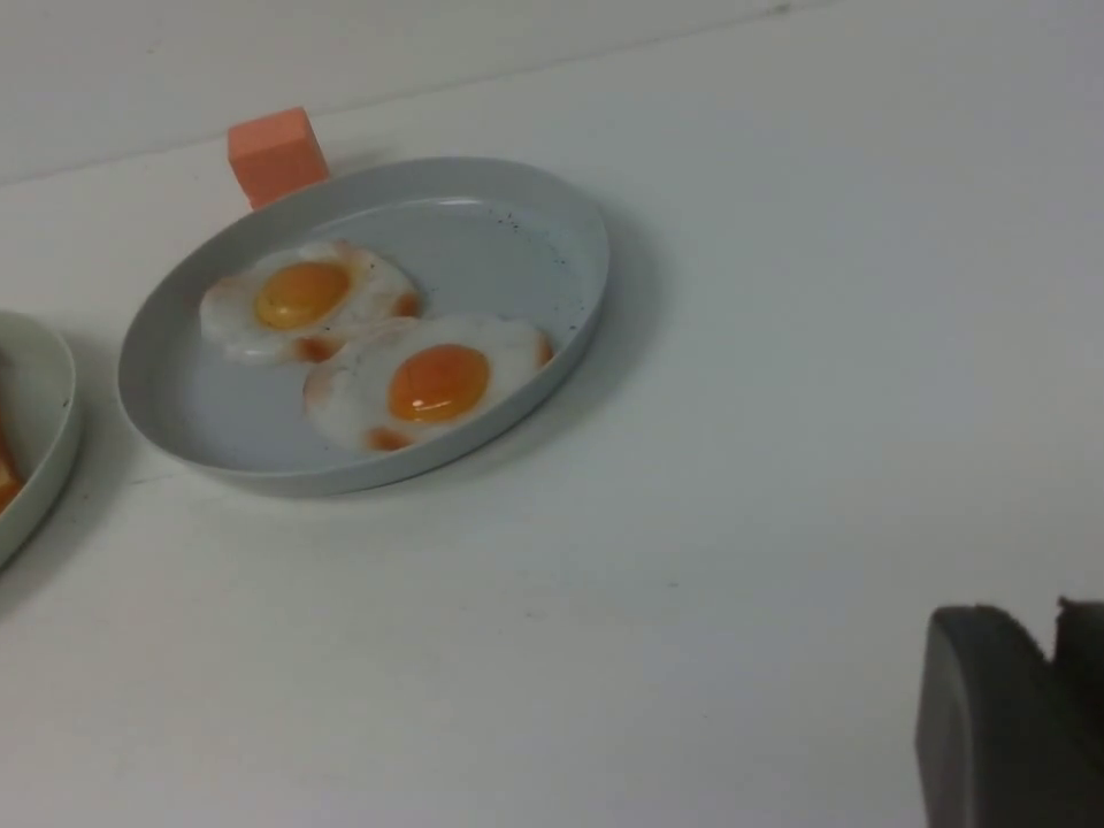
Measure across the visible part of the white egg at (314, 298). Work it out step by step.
Actual size ~ 7.4 cm
Opposite edges: (218, 345), (389, 262)
Apparent size = sqrt((389 - 218)**2 + (345 - 262)**2) = 190 px
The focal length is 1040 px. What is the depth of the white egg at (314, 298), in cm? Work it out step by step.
Depth = focal length * actual size / apparent size = 1040 * 7.4 / 190 = 40.5 cm
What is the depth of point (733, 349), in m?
0.361
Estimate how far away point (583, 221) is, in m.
0.418
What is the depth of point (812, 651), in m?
0.270
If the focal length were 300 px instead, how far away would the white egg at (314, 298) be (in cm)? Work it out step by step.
Depth = focal length * actual size / apparent size = 300 * 7.4 / 190 = 11.7 cm
